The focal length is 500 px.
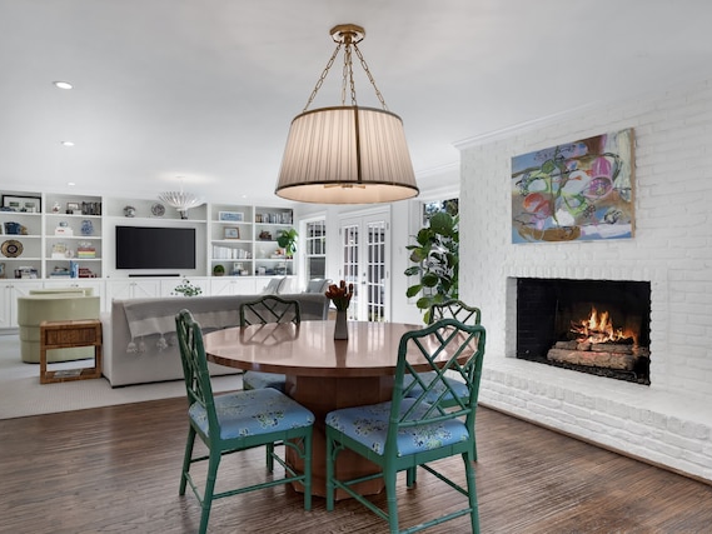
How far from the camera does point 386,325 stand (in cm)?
314

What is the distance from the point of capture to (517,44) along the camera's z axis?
2711 mm

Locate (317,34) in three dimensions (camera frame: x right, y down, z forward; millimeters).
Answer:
(-202, -1205, 2582)

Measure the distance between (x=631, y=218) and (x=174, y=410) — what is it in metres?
3.55

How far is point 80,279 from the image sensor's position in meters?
7.96

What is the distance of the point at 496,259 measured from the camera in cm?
455

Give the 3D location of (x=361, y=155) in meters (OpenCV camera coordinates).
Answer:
(0.02, -0.48, 2.15)

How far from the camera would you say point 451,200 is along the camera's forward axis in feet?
20.1

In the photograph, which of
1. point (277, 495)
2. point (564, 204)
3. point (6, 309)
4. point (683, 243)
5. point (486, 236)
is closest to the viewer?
point (277, 495)

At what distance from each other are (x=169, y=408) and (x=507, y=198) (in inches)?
129

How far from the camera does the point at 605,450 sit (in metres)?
3.09

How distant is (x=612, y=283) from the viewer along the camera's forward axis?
382 cm

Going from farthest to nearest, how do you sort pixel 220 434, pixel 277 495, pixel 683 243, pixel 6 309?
pixel 6 309 → pixel 683 243 → pixel 277 495 → pixel 220 434

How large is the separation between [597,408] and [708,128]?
187 cm

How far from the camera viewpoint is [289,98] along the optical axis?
359 centimetres

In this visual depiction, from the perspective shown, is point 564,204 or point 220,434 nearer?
point 220,434

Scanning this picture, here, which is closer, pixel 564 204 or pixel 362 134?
pixel 362 134

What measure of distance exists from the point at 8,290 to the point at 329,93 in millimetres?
6483

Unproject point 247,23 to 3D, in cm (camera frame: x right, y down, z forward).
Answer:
(-54, -120, 245)

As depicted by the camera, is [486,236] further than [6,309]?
No

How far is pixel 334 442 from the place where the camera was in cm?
221

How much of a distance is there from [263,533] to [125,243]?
7507 mm

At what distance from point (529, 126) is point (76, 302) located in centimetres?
479
